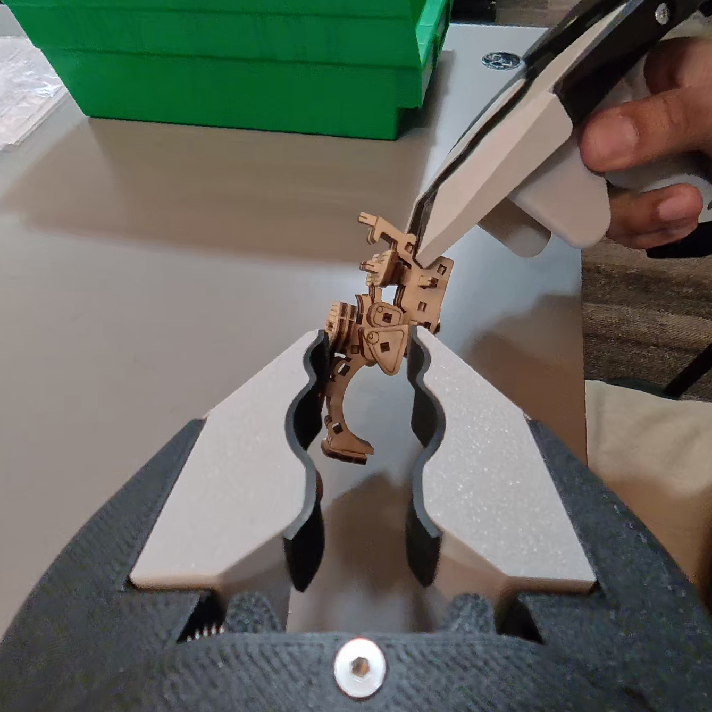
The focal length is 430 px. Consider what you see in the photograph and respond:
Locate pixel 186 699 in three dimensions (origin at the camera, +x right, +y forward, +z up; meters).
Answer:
(-0.019, 0.046, -0.038)

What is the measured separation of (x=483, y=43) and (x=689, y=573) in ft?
1.493

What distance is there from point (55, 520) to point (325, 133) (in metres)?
0.301

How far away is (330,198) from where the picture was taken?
0.963ft

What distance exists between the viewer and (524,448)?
0.085 metres

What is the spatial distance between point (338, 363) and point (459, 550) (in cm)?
9.3

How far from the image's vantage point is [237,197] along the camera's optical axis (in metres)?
0.300

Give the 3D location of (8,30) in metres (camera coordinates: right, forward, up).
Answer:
(-0.378, 0.502, 0.355)

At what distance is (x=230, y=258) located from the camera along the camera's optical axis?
265mm

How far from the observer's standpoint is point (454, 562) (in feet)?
0.217

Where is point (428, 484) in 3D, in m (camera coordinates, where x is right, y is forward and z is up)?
(0.014, 0.078, -0.024)

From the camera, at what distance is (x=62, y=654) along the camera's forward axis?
0.177 feet

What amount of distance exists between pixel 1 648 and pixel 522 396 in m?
0.189

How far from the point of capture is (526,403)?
7.64 inches

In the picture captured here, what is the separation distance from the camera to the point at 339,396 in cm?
15.2

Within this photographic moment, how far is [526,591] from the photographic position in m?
0.060
